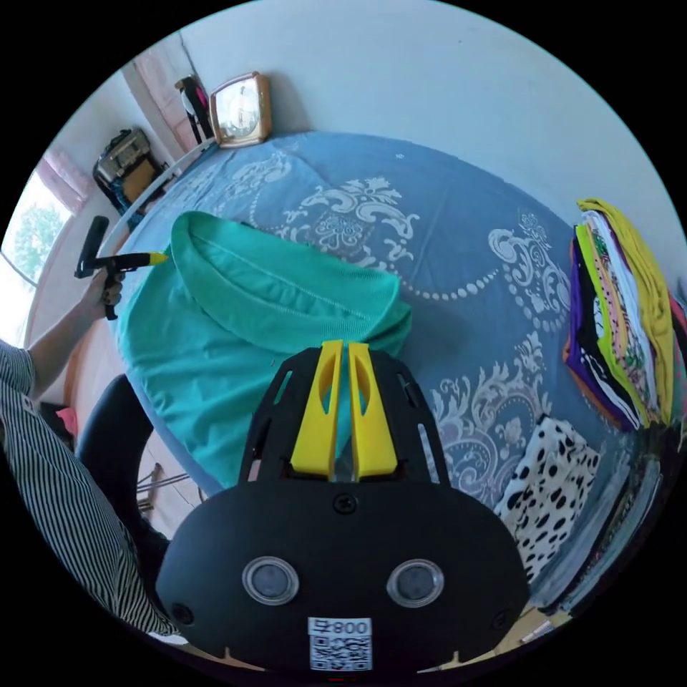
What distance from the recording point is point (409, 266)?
15.61 inches

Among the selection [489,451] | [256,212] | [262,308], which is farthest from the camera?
[256,212]

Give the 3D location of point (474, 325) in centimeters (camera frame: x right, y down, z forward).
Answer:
(25.1, -4.7, 34.6)

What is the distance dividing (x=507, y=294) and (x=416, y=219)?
28.6 cm

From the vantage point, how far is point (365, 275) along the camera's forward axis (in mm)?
376

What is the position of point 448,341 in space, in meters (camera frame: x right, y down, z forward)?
(0.189, -0.014, 0.345)

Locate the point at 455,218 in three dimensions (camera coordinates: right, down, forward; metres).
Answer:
(0.290, -0.346, 0.420)

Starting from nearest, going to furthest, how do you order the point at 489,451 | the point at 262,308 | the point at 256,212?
the point at 489,451, the point at 262,308, the point at 256,212

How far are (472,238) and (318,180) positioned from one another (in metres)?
0.50

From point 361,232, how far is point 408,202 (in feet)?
0.58

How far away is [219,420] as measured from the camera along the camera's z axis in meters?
0.31

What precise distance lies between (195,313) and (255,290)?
0.566 feet

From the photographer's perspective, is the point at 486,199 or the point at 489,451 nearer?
the point at 489,451

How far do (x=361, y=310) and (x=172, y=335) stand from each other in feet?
1.57

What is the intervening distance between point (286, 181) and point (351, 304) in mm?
571

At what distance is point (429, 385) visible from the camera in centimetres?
32.8

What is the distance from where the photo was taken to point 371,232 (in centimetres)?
43.3

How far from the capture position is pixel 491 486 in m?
0.26

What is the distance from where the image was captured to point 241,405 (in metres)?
0.32

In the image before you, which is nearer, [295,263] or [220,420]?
[220,420]

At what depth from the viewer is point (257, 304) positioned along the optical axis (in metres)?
0.39

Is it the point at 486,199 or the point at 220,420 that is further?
the point at 486,199

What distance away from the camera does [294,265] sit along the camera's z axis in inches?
15.68
